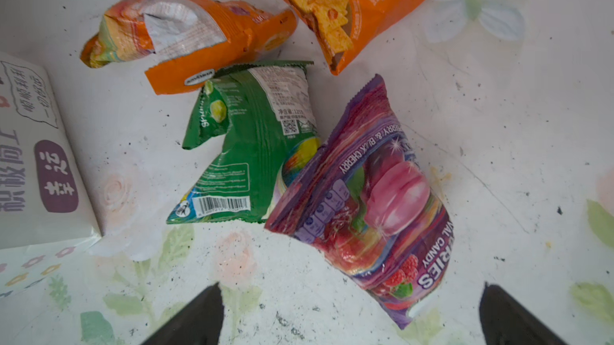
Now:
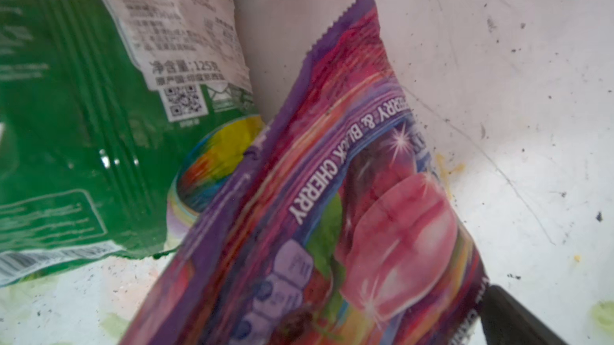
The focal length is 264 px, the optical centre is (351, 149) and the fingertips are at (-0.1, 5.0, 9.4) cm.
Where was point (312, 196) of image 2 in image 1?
[349, 164]
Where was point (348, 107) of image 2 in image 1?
[368, 129]
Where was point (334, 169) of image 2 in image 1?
[360, 155]
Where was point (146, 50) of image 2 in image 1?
[276, 104]
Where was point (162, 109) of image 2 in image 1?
[281, 129]
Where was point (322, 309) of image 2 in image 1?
[353, 219]
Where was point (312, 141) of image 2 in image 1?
[349, 142]
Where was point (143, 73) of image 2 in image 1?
[275, 114]
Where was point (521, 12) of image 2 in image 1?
[477, 77]
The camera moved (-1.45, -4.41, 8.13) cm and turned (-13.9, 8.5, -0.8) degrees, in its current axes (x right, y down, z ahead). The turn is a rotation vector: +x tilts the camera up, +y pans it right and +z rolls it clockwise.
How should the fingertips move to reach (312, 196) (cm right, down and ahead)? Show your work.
In image 1: (349, 164)
Lens distortion: small
Corrected for the turn = (349, 164) rotated by (13.9, -8.5, 0.8) degrees = (309, 99)
Parallax in y = 99 - 196 = -97 px
Pixels from centre = 99 - 149 = -50 px
Depth = (focal length · move down - pixels from centre · move ahead) / parallax = (264 · (-4.41) - (-50) · 8.13) / (-97) = (-1164.24 - (-406.5)) / (-97) = -757.74 / (-97) = 7.8 cm
Right of the camera = (x - centre x) · depth / focal length = (312 - 351) · 7.8 / 264 = -1.2 cm
Down from the camera = (y - centre y) · depth / focal length = (196 - 149) · 7.8 / 264 = 1.4 cm
Offset = (right, down, depth) - fingertips = (-1.2, 1.4, 7.8) - (-0.1, 5.0, 9.4) = (-1.1, -3.6, -1.6) cm
If I closed now, would that point be between the fingertips? no
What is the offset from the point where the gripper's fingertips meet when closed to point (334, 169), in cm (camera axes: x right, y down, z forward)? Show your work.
In image 1: (360, 155)
Lens distortion: small
Corrected for the turn = (360, 155) rotated by (13.9, -8.5, 0.8) degrees = (321, 90)
Parallax in y = 90 - 169 = -79 px
Pixels from centre = 90 - 149 = -59 px
Depth = (focal length · move down - pixels from centre · move ahead) / parallax = (264 · (-4.41) - (-59) · 8.13) / (-79) = (-1164.24 - (-479.67)) / (-79) = -684.57 / (-79) = 8.7 cm
Right of the camera = (x - centre x) · depth / focal length = (334 - 351) · 8.7 / 264 = -0.6 cm
Down from the camera = (y - centre y) · depth / focal length = (169 - 149) · 8.7 / 264 = 0.7 cm
Offset = (right, down, depth) - fingertips = (-0.6, 0.7, 8.7) - (-0.1, 5.0, 9.4) = (-0.5, -4.3, -0.7) cm
If I closed now, would that point be between the fingertips? no
